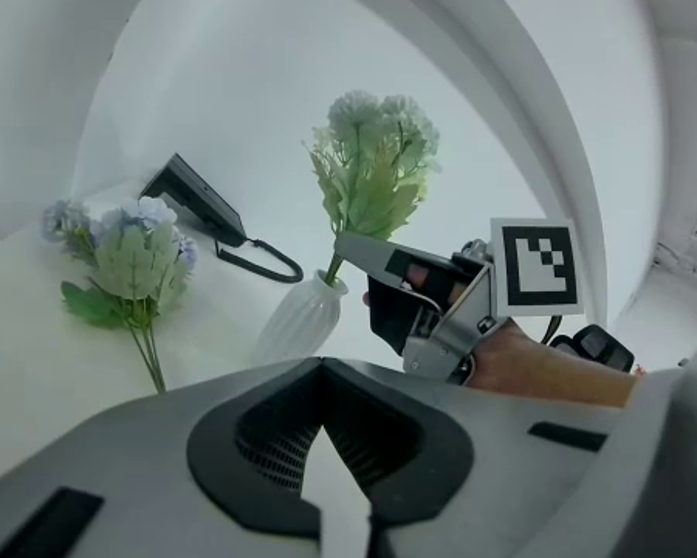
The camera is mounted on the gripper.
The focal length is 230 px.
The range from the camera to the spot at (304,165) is 46 centimeters.
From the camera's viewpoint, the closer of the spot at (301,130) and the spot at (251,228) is the spot at (301,130).
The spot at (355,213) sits 20 centimeters from the camera.
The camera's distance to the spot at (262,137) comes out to 40 centimeters.
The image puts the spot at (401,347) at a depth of 23 centimeters.
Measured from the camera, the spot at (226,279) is 32 centimeters away.
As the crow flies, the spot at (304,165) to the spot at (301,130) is 7 centimeters.
